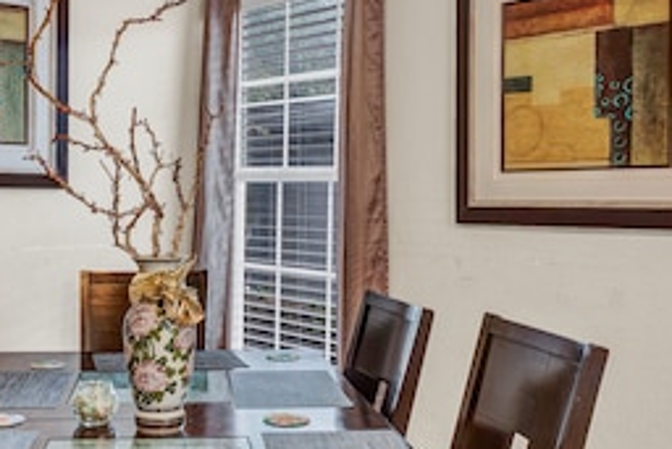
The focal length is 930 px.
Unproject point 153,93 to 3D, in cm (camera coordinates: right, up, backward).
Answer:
(-74, 53, -371)

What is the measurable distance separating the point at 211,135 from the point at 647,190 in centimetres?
170

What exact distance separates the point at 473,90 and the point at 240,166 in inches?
47.1

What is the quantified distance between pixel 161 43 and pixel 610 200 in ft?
6.38

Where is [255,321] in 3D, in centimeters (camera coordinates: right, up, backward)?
(-34, -40, -383)

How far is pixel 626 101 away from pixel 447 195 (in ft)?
2.20

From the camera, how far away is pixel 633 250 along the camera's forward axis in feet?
8.52

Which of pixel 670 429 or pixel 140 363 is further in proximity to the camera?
pixel 670 429

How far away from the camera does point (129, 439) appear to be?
177 cm

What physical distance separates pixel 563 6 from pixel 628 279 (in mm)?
779

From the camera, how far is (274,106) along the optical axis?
3696mm

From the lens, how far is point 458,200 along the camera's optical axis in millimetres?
3004

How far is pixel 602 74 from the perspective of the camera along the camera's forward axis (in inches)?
103

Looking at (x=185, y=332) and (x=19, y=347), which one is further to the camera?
(x=19, y=347)

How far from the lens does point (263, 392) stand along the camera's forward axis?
2.21 m

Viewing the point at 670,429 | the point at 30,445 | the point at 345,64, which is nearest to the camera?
the point at 30,445

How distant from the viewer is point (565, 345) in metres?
1.70

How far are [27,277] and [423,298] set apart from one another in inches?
57.0

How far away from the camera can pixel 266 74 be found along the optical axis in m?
3.74

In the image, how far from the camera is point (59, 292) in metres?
3.43

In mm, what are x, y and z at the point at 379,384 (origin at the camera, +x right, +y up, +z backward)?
(103, -409, -2396)

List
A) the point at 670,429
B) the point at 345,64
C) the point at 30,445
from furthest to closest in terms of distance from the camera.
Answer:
the point at 345,64 → the point at 670,429 → the point at 30,445

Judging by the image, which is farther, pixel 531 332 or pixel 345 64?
pixel 345 64
